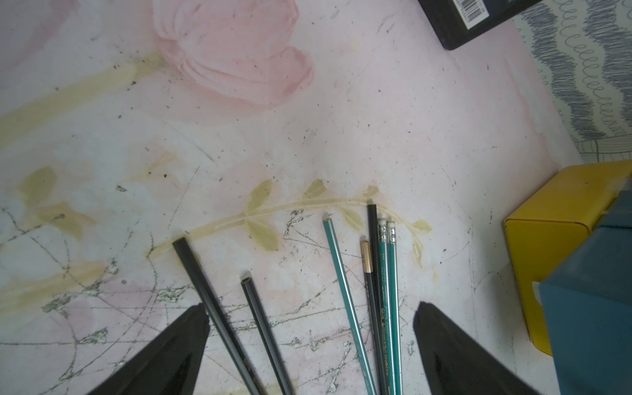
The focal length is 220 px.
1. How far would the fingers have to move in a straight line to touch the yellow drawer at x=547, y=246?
32 cm
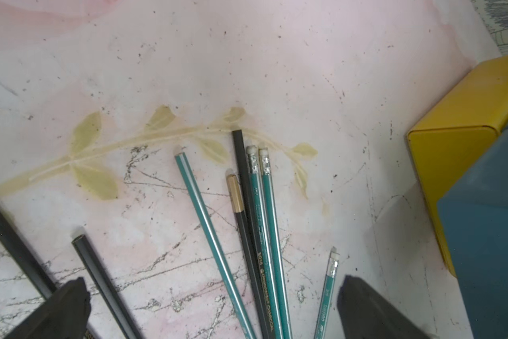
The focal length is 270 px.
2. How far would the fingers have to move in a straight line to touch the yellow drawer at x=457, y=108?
33 cm
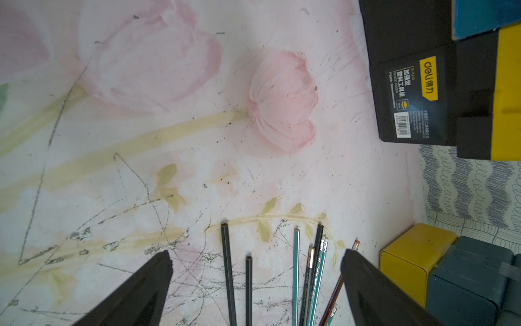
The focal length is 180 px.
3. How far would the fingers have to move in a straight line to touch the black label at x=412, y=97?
32 cm
